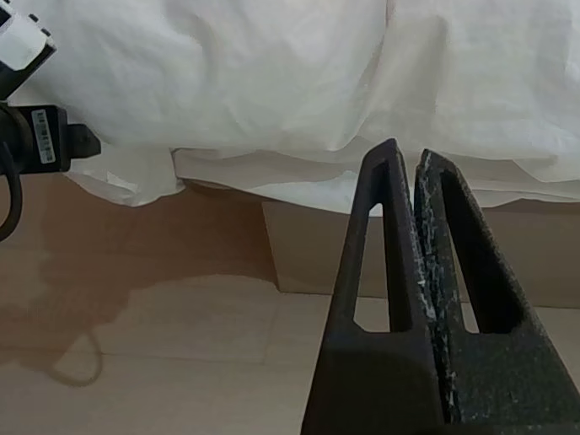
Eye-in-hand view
Is the camera more than 7 inches away from the surface at column 465, row 1?
Answer: Yes.
Report the depth value at the surface at column 72, row 269. Roughly is fine. Don't use digits.
Answer: Forty inches.
What is the direct line distance between the surface at column 72, row 269 and the surface at column 151, row 158? Roughly is fine. Don't use digits.
Answer: Twenty-one inches.
Estimate depth: the surface at column 151, row 158. Roughly is fine. Don't use digits.
Answer: Twenty-three inches.
Can you measure the surface at column 465, row 1 to the surface at column 274, row 241? Roughly is fine. Don't use digits.
Answer: Nineteen inches.
Given the surface at column 274, row 241 and the surface at column 395, row 93, return the one farther from the camera.
Answer: The surface at column 274, row 241.
What's the distance from my viewpoint to the surface at column 217, row 176? Roughly is fine. Don't use digits.
Answer: Twenty-six inches.
